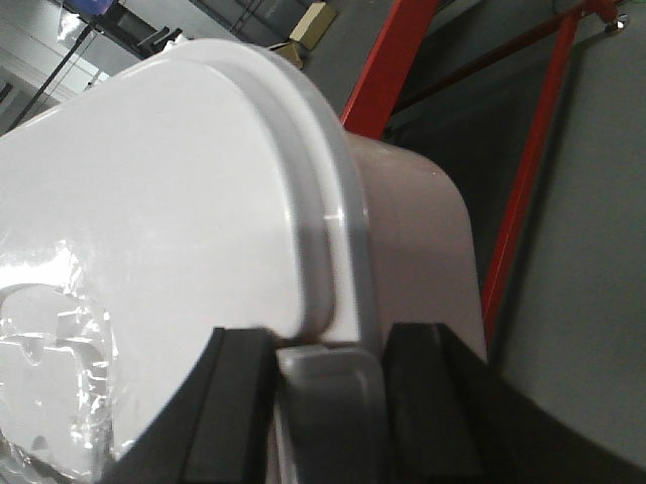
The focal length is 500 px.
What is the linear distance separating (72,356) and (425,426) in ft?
0.426

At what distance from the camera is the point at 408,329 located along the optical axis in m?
0.103

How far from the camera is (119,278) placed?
153 mm

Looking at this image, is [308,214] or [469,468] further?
[308,214]

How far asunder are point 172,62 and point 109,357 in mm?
92

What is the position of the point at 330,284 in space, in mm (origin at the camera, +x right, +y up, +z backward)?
(1, -13, -108)

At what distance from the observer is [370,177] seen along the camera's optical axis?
12.7cm

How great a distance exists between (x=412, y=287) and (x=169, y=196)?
72 mm

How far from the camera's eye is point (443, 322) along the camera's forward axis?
14.5cm

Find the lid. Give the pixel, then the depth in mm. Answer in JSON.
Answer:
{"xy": [152, 202], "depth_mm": 146}

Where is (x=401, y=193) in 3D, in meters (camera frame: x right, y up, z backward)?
(0.021, 0.009, -0.138)

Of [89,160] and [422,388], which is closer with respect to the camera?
[422,388]

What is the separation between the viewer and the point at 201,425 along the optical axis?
0.077 meters

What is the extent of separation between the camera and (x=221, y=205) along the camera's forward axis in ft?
0.419

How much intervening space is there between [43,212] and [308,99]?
0.115 meters

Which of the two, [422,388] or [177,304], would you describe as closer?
[422,388]

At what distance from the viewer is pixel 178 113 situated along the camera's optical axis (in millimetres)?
138

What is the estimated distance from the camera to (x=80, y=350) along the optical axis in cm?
16.3
